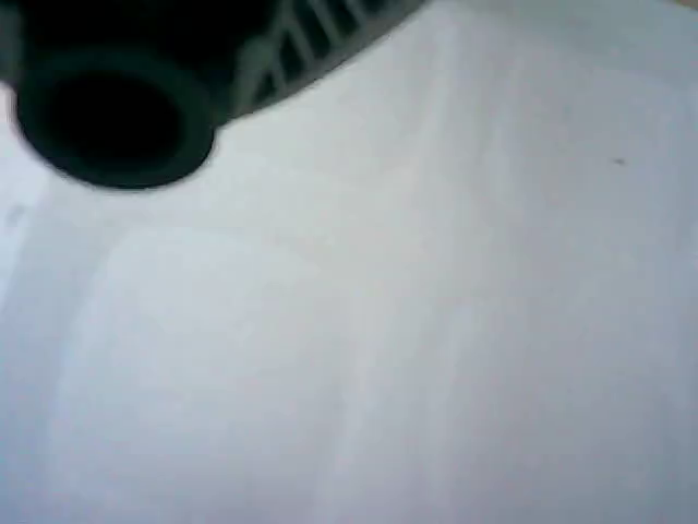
Distance between the surface at [333, 84] and the surface at [693, 97] please
Spell it out.
Fifteen centimetres
In this picture, how far from the camera is the surface at [693, 97]? Spell it out.
Twenty centimetres
How far away from the viewer does the surface at [333, 84] sit? Spell it out.
Twenty centimetres
